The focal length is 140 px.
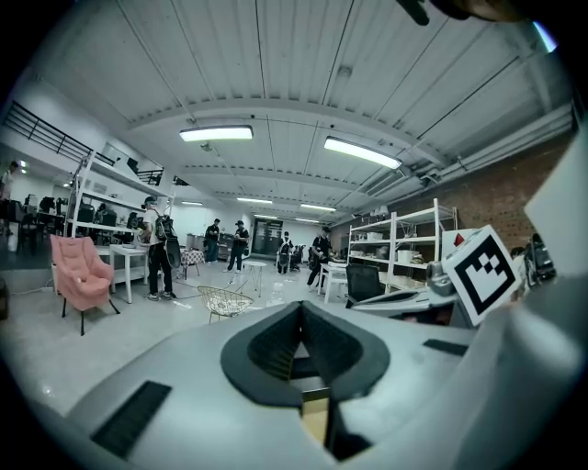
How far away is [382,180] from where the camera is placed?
2546 mm

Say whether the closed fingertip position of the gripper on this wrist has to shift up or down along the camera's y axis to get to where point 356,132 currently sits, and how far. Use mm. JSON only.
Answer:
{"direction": "up", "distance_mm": 1589}

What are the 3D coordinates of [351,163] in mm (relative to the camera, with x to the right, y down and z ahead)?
(1124, -1421, 2549)

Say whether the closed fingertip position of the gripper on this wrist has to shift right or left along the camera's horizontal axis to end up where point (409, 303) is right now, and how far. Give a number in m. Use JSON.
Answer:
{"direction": "right", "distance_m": 0.125}

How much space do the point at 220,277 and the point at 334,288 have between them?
3.148 m

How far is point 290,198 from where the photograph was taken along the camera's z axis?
4.837 m

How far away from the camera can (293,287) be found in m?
3.515

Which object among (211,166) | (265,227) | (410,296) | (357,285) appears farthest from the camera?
(265,227)

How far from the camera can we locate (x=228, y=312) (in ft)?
3.529

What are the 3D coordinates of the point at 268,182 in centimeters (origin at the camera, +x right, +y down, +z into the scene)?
(-78.6, -147.9, 382.0)

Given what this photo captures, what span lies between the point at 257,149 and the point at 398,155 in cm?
262.6

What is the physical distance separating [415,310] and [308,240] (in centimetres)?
506.5

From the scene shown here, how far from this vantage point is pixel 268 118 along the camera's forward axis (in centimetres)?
168.8

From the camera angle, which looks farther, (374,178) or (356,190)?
(356,190)

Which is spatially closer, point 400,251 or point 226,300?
point 226,300

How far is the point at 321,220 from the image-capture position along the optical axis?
4.969 metres

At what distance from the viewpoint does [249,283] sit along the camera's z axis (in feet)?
10.924

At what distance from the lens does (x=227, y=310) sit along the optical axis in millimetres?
1105

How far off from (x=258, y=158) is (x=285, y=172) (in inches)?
29.65

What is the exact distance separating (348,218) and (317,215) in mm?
1136

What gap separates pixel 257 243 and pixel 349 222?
3.524 metres

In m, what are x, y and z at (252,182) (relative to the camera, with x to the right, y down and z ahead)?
(-1.299, -1.525, 3.880)

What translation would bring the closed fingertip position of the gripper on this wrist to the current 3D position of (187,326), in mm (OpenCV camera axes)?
(-1320, 1076, 1135)

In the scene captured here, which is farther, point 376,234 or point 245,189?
point 245,189

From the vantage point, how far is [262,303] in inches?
93.30

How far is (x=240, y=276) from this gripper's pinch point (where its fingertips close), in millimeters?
4100

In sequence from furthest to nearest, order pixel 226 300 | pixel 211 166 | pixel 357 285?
pixel 211 166 → pixel 357 285 → pixel 226 300
